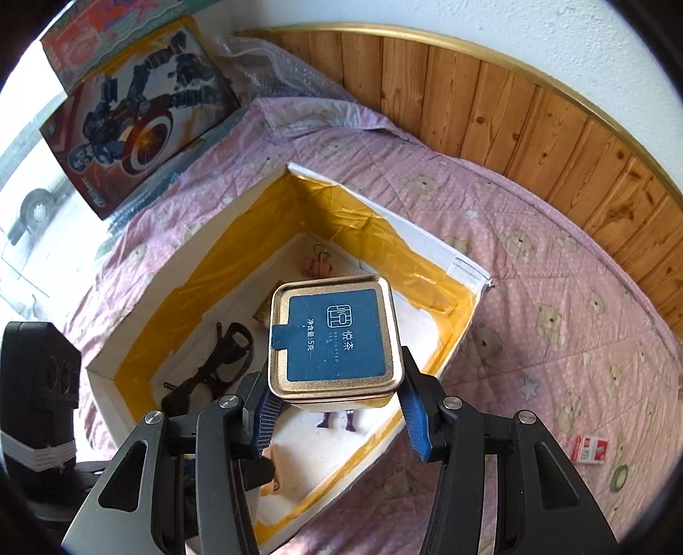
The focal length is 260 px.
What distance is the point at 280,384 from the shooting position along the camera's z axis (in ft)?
0.279

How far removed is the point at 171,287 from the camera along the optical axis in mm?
219

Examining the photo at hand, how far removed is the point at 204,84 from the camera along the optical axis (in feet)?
1.393

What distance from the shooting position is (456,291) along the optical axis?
21.7 centimetres

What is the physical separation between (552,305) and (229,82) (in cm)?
78.7

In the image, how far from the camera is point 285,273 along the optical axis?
12.83 inches

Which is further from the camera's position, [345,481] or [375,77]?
[375,77]

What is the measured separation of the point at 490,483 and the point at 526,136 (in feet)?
1.594

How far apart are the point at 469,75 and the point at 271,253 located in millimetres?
414

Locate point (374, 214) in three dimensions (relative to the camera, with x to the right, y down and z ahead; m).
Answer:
(0.031, -0.060, 0.221)

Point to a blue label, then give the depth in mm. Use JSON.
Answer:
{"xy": [335, 337], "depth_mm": 92}

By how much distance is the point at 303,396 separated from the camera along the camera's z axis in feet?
0.272

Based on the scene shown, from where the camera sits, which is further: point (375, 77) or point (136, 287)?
point (375, 77)

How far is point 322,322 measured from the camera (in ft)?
0.313

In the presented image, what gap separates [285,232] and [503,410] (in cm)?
33.5

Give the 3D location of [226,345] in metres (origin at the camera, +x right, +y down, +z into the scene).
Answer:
(-0.121, 0.068, 0.262)

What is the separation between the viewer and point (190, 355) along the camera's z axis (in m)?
0.281
